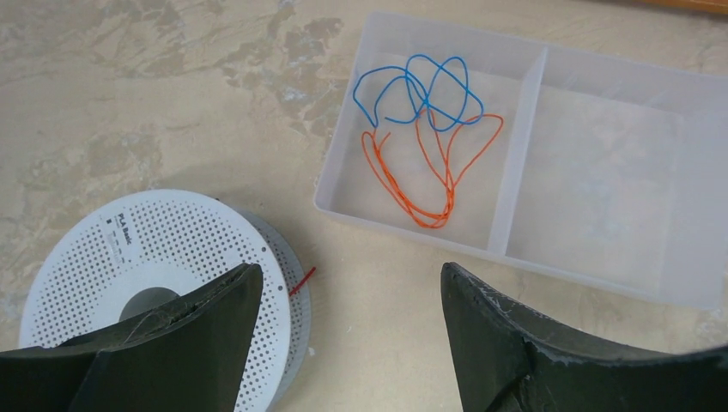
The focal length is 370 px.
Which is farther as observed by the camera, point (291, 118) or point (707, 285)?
point (291, 118)

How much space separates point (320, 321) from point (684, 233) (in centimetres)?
31.7

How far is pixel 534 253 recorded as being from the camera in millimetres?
312

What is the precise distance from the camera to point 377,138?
0.332 m

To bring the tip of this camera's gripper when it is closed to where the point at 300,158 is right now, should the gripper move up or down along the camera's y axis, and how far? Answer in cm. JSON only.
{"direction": "up", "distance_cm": 7.2}

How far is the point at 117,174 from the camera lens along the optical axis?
35.0cm

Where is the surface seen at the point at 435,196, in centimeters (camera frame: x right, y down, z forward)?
(5.8, -1.2, 32.2)

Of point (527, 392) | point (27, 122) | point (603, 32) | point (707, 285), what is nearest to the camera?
point (527, 392)

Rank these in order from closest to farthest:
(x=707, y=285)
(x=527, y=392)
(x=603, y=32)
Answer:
1. (x=527, y=392)
2. (x=707, y=285)
3. (x=603, y=32)

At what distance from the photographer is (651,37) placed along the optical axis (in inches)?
13.23

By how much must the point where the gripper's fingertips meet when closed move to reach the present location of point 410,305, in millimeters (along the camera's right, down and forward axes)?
(43, 57, 165)

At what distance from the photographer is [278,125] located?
34.7cm

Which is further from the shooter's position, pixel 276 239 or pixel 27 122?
pixel 27 122

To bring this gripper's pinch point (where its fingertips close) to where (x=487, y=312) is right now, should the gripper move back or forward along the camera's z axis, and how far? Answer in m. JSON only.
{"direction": "back", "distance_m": 0.056}

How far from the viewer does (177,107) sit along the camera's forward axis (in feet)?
1.172

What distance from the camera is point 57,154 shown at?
0.358m

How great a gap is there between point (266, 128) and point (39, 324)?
229 millimetres

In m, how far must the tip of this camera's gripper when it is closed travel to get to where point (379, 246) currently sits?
0.175

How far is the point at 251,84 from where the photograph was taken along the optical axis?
1.167ft

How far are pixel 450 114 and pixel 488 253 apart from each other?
132 mm

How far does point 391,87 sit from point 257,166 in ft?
0.468

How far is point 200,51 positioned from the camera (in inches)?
14.39

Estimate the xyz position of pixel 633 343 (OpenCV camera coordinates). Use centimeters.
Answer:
(21.5, 10.9, 29.7)

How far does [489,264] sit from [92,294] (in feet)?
1.010

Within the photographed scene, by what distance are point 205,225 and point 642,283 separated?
0.351 m

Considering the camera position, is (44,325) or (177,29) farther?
(177,29)

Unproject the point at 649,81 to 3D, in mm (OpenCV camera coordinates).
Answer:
(224, -103, 291)
